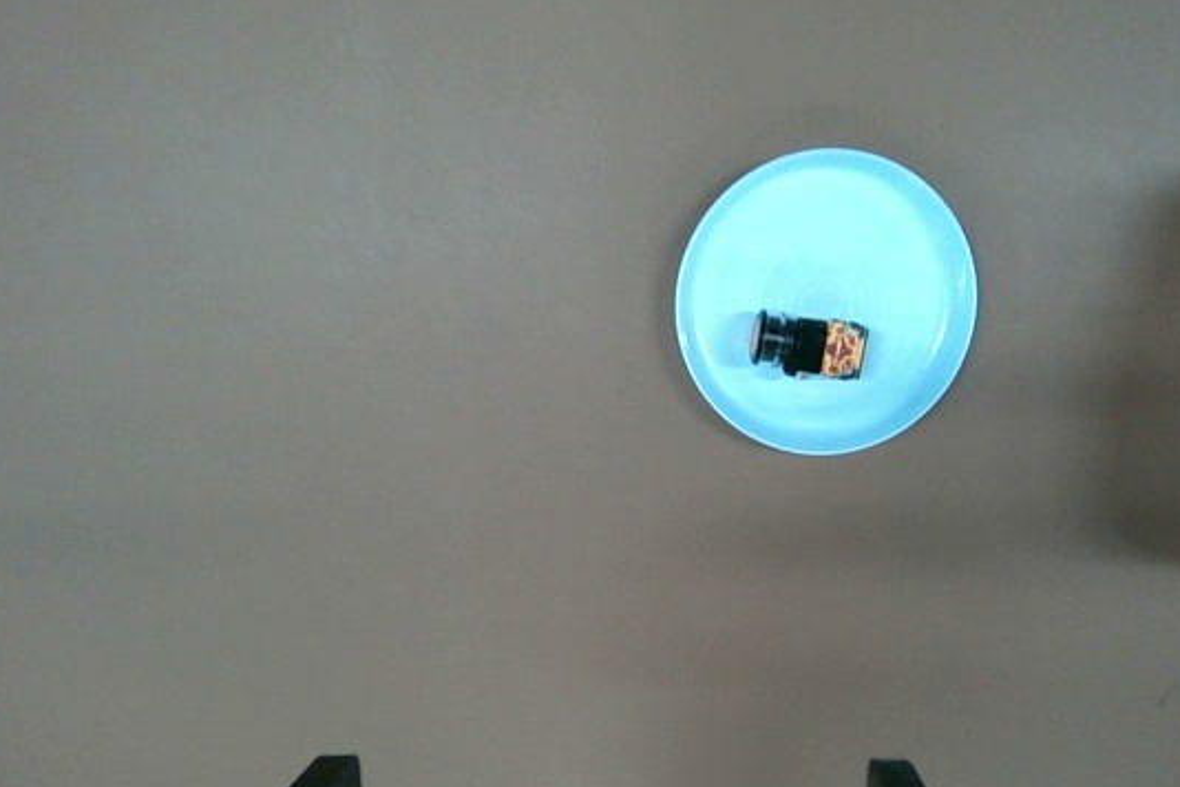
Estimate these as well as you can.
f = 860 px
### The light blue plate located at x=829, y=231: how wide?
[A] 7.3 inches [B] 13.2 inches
A

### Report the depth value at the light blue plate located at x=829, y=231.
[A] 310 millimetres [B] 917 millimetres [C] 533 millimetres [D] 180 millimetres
C

